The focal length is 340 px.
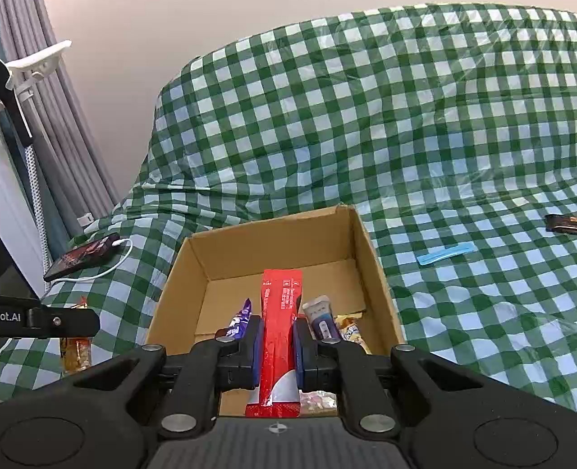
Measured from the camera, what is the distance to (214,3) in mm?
753

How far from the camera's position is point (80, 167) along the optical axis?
93.3 centimetres

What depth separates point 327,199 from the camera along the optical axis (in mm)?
742

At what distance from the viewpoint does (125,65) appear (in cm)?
86.7

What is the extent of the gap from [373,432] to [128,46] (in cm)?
111.2

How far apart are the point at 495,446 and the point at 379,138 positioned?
0.704 meters

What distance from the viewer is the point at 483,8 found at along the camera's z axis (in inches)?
21.62

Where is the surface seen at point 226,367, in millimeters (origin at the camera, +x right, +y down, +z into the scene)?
(-17, 37, 89)

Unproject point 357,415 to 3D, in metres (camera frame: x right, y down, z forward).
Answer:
(0.014, 0.035, 0.059)

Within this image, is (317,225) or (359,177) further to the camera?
(359,177)

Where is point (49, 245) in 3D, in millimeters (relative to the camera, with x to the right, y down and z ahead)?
(-712, 28, 823)

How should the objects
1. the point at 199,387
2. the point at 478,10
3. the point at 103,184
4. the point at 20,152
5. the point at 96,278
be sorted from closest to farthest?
the point at 199,387
the point at 96,278
the point at 478,10
the point at 20,152
the point at 103,184

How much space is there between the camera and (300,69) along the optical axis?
0.674m

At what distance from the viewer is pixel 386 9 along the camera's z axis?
0.605 metres

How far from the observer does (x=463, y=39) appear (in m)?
0.581

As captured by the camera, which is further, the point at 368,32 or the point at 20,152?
the point at 20,152

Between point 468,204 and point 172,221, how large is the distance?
2.007 feet

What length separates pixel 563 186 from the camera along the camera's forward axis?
60.2 cm

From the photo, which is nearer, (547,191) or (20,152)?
(547,191)

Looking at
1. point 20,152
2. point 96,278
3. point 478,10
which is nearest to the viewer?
point 96,278

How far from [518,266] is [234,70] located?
703mm

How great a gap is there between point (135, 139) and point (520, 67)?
112.7 centimetres

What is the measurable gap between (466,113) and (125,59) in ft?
3.144
